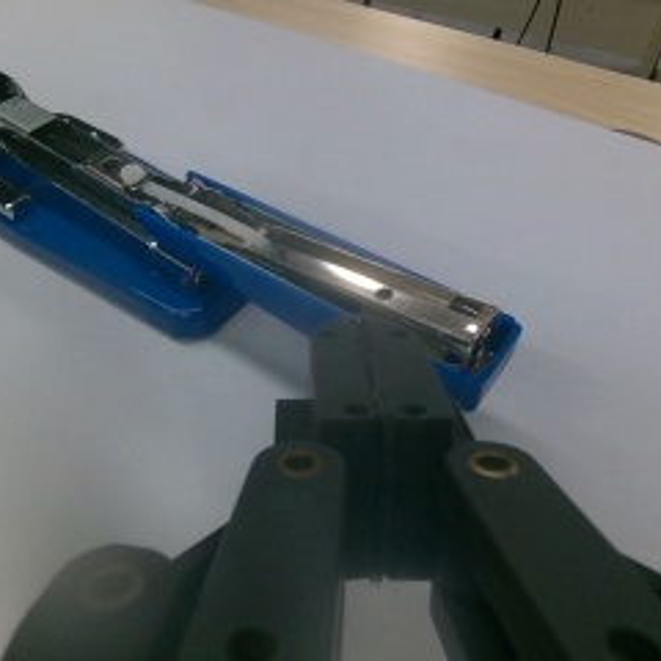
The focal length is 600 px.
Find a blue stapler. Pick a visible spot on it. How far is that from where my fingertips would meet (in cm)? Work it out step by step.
Where the fingertips would meet: at (352, 364), depth ≈ 11.2 cm
Blue stapler: at (169, 240), depth ≈ 17.9 cm
Ahead = object depth - fingertip depth = 17.9 - 11.2 = 6.7 cm
Right of the fingertips ≈ -4.9 cm
Down from the fingertips ≈ -3.3 cm
Straight-line distance = sqrt(ahead^2 + right^2 + down^2) = sqrt(6.7^2 + (-4.9)^2 + (-3.3)^2) = 8.9 cm
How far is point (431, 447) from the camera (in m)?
0.077
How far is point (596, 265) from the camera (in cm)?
20.4
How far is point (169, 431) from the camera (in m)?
0.164
